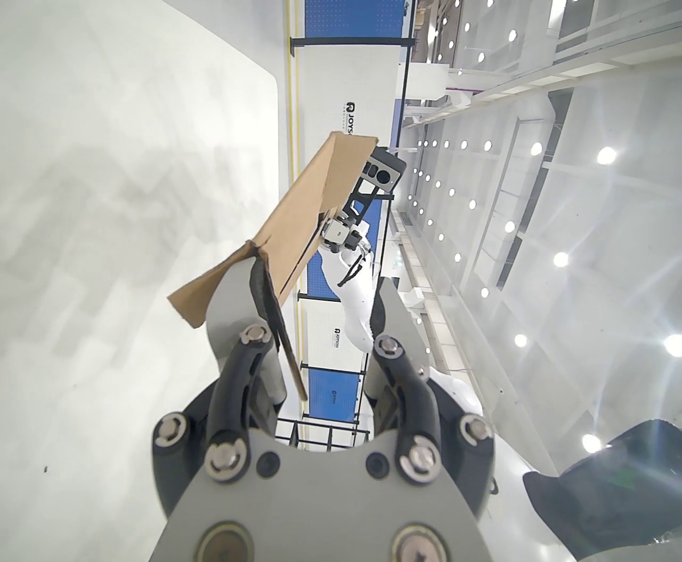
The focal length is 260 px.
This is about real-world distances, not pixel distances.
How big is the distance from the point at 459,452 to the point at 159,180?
1.082 ft

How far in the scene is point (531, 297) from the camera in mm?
3853

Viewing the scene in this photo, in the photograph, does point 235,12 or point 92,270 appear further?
point 235,12

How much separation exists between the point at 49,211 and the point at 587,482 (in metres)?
0.77

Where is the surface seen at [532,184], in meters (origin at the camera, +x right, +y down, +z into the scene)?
(3.369, -1.647, 3.997)

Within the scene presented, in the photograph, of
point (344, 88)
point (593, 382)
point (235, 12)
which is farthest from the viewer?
point (593, 382)

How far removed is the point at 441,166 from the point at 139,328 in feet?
25.43

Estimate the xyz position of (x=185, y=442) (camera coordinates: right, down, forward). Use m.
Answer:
(-0.036, 0.041, 0.064)

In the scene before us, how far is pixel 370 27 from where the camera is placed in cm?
226.5

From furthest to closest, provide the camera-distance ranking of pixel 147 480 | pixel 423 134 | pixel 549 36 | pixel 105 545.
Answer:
pixel 423 134, pixel 549 36, pixel 147 480, pixel 105 545

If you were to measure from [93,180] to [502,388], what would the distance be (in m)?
5.41

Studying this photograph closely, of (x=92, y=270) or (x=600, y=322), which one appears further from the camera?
(x=600, y=322)

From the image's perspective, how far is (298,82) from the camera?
256.9 cm

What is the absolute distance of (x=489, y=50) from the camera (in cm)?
433.9

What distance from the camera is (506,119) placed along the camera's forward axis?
449.7 centimetres

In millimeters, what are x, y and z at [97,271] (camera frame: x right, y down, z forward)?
(-193, -12, 206)

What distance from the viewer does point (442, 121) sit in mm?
6298

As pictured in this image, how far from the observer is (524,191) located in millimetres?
4128

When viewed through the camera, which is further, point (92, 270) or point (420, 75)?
point (420, 75)

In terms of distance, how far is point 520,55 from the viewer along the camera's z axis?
3679 millimetres

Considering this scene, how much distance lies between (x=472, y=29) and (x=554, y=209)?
152.49 inches

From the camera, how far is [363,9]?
86.87 inches

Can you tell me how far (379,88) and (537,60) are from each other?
9.920 feet
